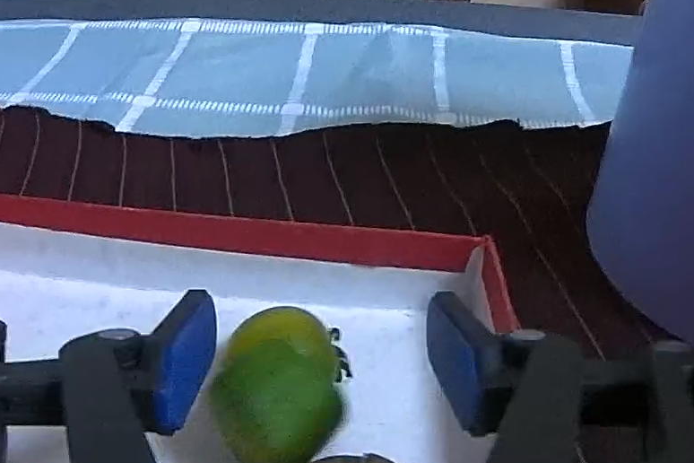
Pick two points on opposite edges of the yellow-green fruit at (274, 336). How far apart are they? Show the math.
Physical size ≈ 3.1 cm
Edges: (236, 328), (335, 349)
Apparent size = √((335 − 236)² + (349 − 328)²) = 101 px
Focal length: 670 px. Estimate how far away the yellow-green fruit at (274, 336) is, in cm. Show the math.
Distance = focal length × physical size / apparent size = 670 × 3.1 / 101 = 20.6 cm
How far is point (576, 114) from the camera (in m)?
0.396
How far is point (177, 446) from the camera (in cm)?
18.8
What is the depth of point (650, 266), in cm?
24.1
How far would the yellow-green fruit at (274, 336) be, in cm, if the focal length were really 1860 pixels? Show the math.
Distance = focal length × physical size / apparent size = 1860 × 3.1 / 101 = 57.1 cm
